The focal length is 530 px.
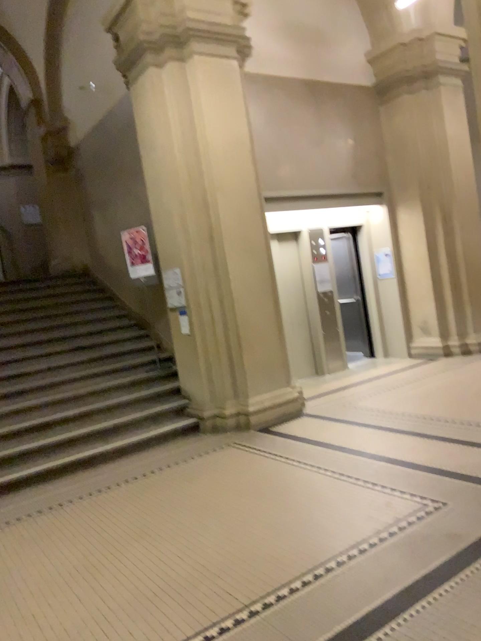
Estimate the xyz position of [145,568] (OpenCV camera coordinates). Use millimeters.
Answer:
(-530, 1437, 2996)

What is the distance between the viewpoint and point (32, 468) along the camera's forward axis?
4770 mm

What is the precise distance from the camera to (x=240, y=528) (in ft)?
10.8

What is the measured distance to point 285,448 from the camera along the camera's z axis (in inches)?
189

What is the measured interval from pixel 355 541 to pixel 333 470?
1142mm

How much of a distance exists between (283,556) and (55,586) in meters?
1.28

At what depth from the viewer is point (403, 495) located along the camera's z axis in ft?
11.2

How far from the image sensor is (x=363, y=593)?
2453 millimetres

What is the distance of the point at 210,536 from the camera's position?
129 inches

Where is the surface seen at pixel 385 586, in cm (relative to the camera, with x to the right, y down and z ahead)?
(68, 127, 248)

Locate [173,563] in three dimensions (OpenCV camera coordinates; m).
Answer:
(-0.38, 1.41, 3.00)

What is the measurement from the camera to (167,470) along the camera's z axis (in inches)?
182

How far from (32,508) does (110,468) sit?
816 millimetres

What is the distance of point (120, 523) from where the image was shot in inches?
145

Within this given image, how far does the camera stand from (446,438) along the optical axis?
4414 millimetres
